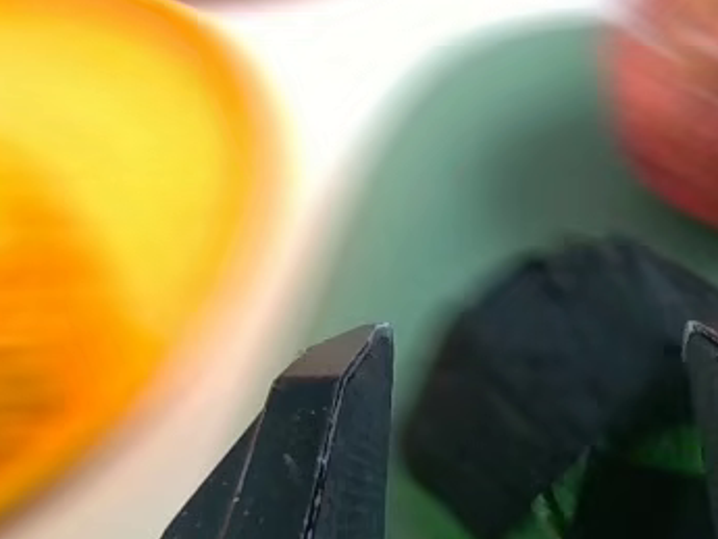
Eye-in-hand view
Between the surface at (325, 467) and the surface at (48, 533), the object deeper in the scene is the surface at (48, 533).
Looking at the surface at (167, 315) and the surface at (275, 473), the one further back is the surface at (167, 315).
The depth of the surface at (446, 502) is 11.0 cm.
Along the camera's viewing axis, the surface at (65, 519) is 16.8 cm out.
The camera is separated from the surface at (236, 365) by 18.6 cm.
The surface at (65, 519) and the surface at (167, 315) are 4.8 cm apart.
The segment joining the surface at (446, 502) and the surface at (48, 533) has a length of 9.3 cm.
